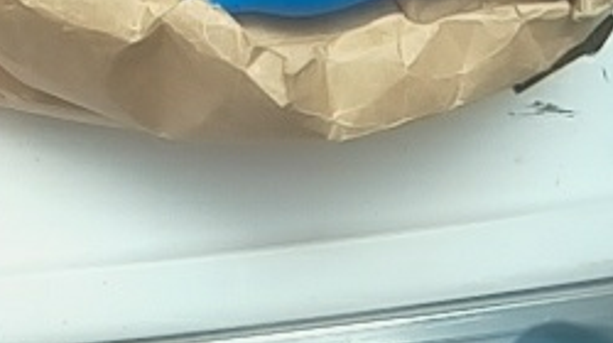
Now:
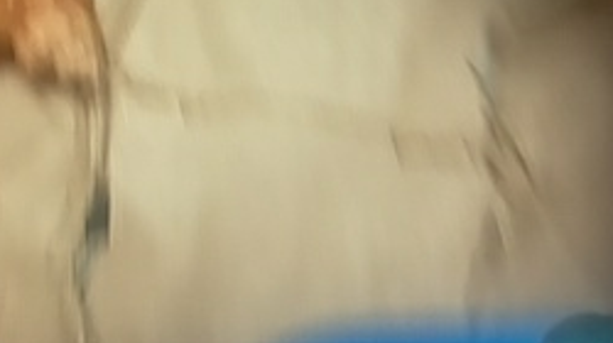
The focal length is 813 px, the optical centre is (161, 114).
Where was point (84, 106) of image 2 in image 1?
out of view
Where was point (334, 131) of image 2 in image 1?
out of view
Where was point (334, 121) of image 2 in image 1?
out of view
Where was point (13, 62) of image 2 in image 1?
out of view
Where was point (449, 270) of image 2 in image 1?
out of view
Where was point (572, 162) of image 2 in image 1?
out of view
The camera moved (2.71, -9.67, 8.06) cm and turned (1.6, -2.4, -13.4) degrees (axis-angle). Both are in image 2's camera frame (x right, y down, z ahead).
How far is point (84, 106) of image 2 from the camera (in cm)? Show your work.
In image 1: out of view, so can't triangulate
Estimated depth ~ 22.4 cm
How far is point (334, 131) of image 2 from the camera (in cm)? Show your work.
In image 1: out of view, so can't triangulate
Estimated depth ~ 22.3 cm
